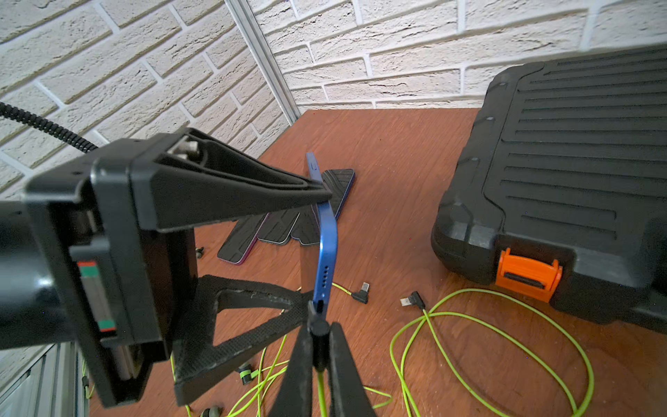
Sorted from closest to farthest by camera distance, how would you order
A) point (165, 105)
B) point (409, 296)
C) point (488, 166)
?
point (488, 166)
point (409, 296)
point (165, 105)

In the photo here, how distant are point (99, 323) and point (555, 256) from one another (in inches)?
10.22

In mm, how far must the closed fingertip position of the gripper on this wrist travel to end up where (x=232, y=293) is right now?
91

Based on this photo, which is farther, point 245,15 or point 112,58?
point 245,15

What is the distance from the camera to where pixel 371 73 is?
1.620ft

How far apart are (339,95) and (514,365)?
1.847ft

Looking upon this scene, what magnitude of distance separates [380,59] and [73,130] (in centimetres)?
58.9

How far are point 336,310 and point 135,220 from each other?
0.23 m

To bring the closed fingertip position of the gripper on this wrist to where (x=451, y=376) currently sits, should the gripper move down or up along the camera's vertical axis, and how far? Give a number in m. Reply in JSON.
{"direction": "down", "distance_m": 0.083}

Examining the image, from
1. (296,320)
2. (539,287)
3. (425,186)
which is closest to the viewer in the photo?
(296,320)

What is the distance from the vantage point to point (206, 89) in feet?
1.86

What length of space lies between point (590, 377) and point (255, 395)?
0.921 ft

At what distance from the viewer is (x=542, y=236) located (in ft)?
0.54

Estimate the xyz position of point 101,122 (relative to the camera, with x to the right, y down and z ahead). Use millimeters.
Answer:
(-426, -148, 453)

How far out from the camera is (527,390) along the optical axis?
6.83 inches

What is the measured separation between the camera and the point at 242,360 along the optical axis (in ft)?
0.44

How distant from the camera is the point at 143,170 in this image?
0.08 m

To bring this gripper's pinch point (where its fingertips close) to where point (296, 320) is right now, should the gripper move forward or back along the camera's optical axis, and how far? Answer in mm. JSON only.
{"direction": "forward", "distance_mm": 54}

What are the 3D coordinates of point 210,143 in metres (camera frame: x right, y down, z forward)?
(-0.060, -0.030, 0.125)

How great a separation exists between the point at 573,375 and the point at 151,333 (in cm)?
27.1

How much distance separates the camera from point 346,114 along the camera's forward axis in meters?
0.58

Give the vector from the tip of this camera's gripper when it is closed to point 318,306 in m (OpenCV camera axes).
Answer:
(-0.003, -0.002, 0.024)

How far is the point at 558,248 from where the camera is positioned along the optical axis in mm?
159

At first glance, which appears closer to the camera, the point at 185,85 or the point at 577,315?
the point at 577,315

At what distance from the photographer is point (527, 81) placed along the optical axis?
27.1cm

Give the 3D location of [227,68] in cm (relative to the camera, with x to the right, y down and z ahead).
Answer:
(-23.9, -32.0, 59.3)
